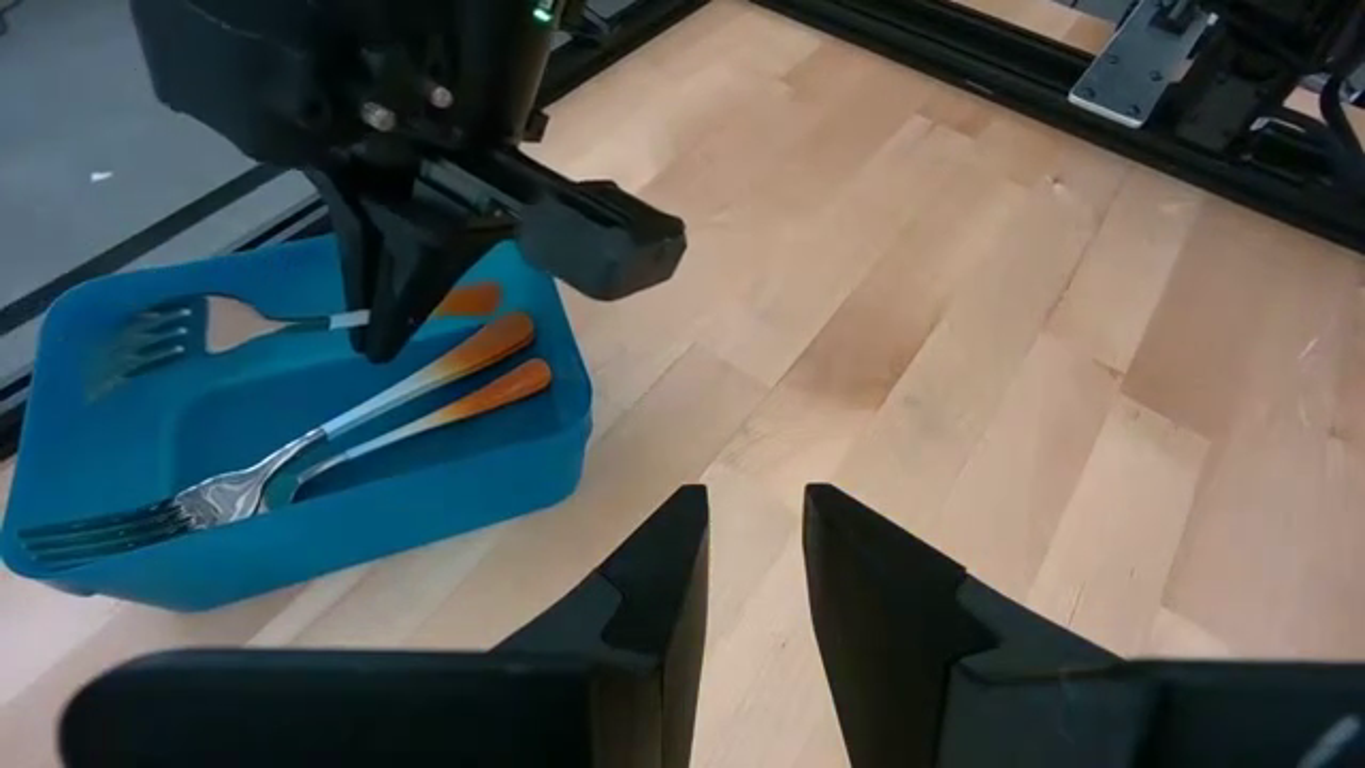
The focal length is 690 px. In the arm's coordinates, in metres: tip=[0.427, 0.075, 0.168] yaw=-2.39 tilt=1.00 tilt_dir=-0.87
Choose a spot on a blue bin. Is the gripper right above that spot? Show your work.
Blue bin: at (534, 461)
Going straight down, the gripper lands at: (680, 738)
Gap right in the image ≈ -0.060 m
Gap up in the image ≈ 0.084 m
Image right, in the arm's axes = (cos(yaw), sin(yaw)) = (cos(-2.39), sin(-2.39)) = (-0.731, -0.683)
Image up, in the arm's axes = (-sin(yaw), cos(yaw)) = (0.683, -0.731)
Move = gap right · image right + gap up · image up = -0.060 · (-0.731, -0.683) + 0.084 · (0.683, -0.731) = (0.101, -0.020) m
New position = tip + move = (0.427, 0.075) + (0.101, -0.020) = (0.528, 0.055) m
Distance to move = √(0.101² + (-0.020)²) = 0.103 m
Lined up (within 0.02 m)? 0.103 ≥ 0.02, so no
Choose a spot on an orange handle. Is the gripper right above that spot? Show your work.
Orange handle: at (474, 299)
Going straight down, the gripper lands at: (680, 738)
Gap right in the image ≈ -0.102 m
Gap up in the image ≈ 0.179 m
Image right, in the arm's axes = (cos(yaw), sin(yaw)) = (cos(-2.39), sin(-2.39)) = (-0.731, -0.683)
Image up, in the arm's axes = (-sin(yaw), cos(yaw)) = (0.683, -0.731)
Move = gap right · image right + gap up · image up = -0.102 · (-0.731, -0.683) + 0.179 · (0.683, -0.731) = (0.197, -0.061) m
New position = tip + move = (0.427, 0.075) + (0.197, -0.061) = (0.624, 0.014) m
Distance to move = √(0.197² + (-0.061)²) = 0.206 m
Lined up (within 0.02 m)? 0.206 ≥ 0.02, so no
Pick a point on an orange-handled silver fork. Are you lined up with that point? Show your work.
Orange-handled silver fork: at (148, 340)
Going straight down, the gripper lands at: (680, 738)
Gap right in the image ≈ -0.222 m
Gap up in the image ≈ 0.133 m
Image right, in the arm's axes = (cos(yaw), sin(yaw)) = (cos(-2.39), sin(-2.39)) = (-0.731, -0.683)
Image up, in the arm's axes = (-sin(yaw), cos(yaw)) = (0.683, -0.731)
Move = gap right · image right + gap up · image up = -0.222 · (-0.731, -0.683) + 0.133 · (0.683, -0.731) = (0.253, 0.054) m
New position = tip + move = (0.427, 0.075) + (0.253, 0.054) = (0.680, 0.129) m
Distance to move = √(0.253² + 0.054²) = 0.259 m
Lined up (within 0.02 m)? 0.259 ≥ 0.02, so no
